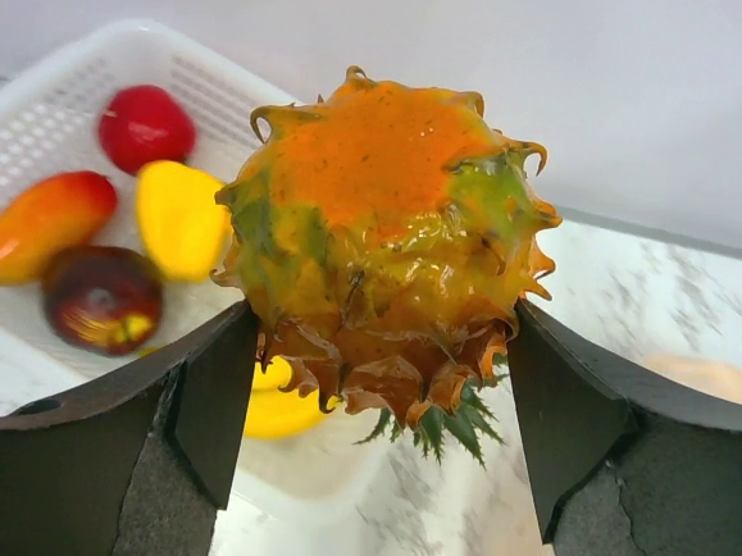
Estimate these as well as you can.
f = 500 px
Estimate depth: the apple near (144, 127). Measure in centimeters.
I'd estimate 39.2 cm.
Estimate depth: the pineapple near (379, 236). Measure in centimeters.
I'd estimate 11.4 cm.
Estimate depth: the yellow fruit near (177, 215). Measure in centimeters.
I'd estimate 37.5 cm.
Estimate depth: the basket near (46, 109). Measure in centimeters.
I'd estimate 37.5 cm.
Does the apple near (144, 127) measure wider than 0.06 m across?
Yes.
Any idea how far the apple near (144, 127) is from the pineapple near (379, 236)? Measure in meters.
Estimated: 0.349 m.
